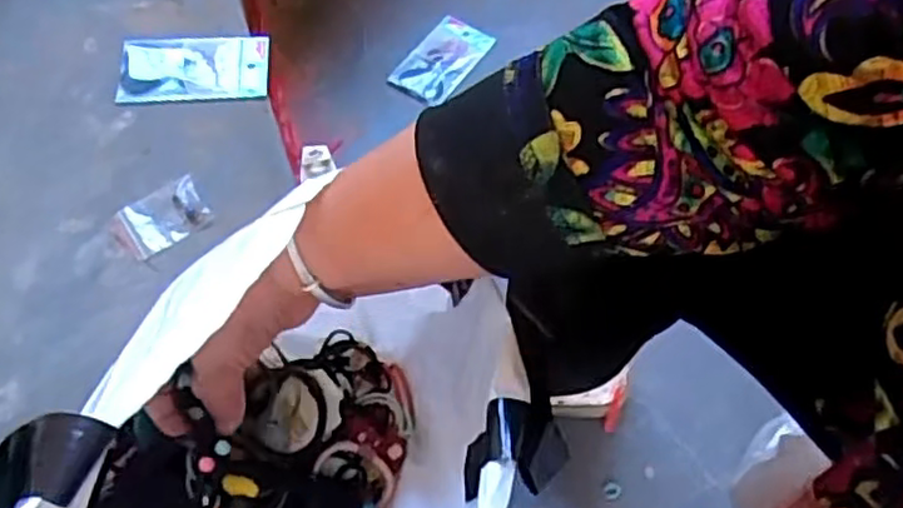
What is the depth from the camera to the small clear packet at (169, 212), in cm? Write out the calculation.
Opposite edges: (120, 242), (201, 197)
Real size across the view ≈ 7.6 cm
Apparent size = √((201 - 120)² + (242 - 197)²) = 93 px
Focal length ≈ 810 px
Depth = focal length · real size / apparent size = 810 · 7.6 / 93 = 66.2 cm
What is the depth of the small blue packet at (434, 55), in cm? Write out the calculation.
Opposite edges: (474, 27), (409, 95)
Real size across the view ≈ 12.0 cm
Apparent size = √((474 - 409)² + (95 - 27)²) = 94 px
Depth = focal length · real size / apparent size = 810 · 12.0 / 94 = 103.4 cm
